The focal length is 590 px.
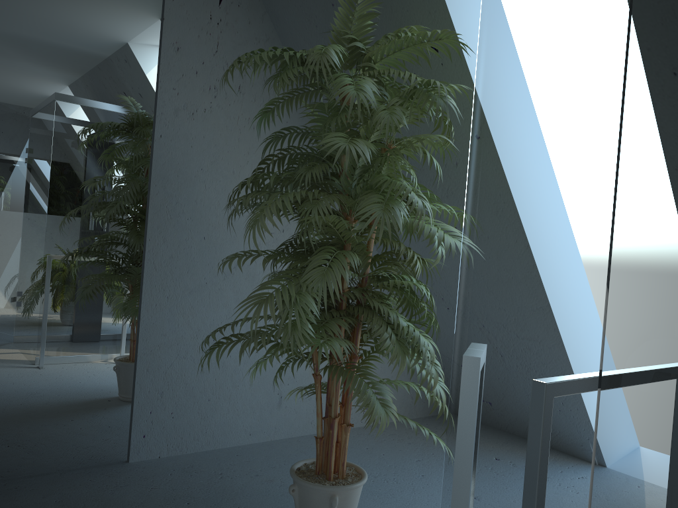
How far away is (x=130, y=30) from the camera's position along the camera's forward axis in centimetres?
267

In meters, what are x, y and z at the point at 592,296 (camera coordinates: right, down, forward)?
(0.19, 0.03, 0.45)

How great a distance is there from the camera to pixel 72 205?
2.56 meters

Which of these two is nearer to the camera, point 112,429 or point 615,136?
point 615,136

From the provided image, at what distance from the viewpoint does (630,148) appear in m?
0.44

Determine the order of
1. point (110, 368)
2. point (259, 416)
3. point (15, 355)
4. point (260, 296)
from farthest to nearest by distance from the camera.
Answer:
point (259, 416) → point (110, 368) → point (15, 355) → point (260, 296)

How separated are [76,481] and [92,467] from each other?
0.17 meters

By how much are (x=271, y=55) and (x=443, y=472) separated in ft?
5.35

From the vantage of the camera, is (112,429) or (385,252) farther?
(112,429)

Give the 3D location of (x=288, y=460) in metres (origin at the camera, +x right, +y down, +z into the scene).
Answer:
(-0.25, 1.04, 2.94)

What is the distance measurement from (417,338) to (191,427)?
155cm

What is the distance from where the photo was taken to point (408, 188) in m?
1.74

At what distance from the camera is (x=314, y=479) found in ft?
6.88

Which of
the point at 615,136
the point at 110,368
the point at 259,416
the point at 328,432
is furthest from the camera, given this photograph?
the point at 259,416

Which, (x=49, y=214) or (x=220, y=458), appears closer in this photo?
(x=49, y=214)

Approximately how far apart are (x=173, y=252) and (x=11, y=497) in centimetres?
120

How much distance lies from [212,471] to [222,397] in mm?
406

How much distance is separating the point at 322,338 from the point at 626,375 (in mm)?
1575

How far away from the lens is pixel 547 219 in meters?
0.46

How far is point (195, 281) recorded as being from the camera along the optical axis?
2904mm

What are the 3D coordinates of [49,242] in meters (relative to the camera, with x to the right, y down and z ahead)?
(-1.24, -0.05, 2.51)

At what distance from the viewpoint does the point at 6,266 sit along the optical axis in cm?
241

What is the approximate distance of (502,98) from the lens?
0.47m
